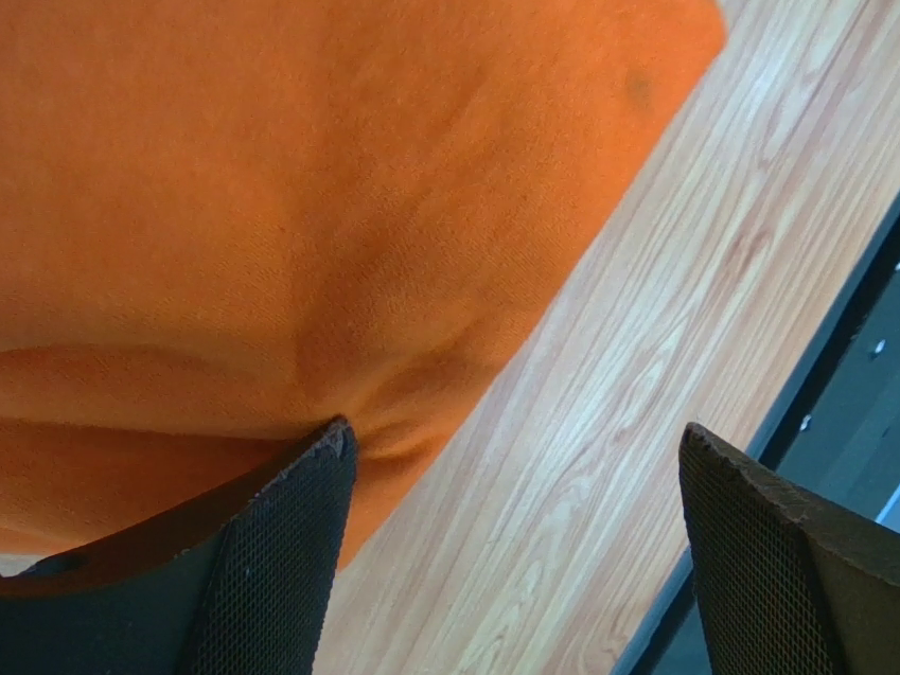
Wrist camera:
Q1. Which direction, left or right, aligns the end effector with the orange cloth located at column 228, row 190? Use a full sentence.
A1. The side of the gripper that the orange cloth located at column 228, row 190 is on is the left.

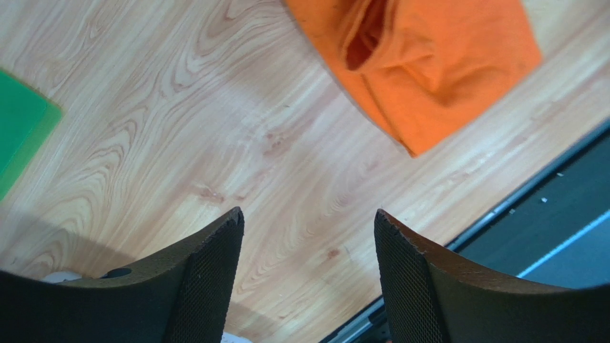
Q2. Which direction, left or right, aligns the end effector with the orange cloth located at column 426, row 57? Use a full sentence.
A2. The side of the gripper that the orange cloth located at column 426, row 57 is on is the right.

